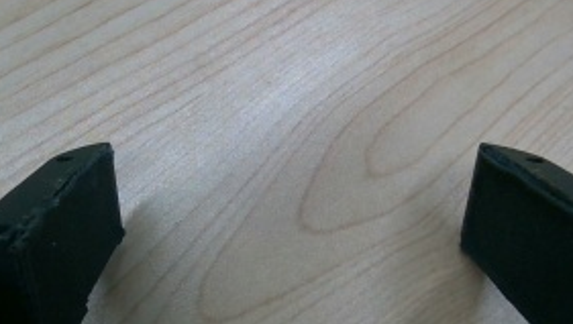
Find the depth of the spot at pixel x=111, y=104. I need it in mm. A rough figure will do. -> 114 mm.
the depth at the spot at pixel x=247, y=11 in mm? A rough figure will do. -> 130 mm.
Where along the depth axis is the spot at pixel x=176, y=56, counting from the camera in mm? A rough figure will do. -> 122 mm.
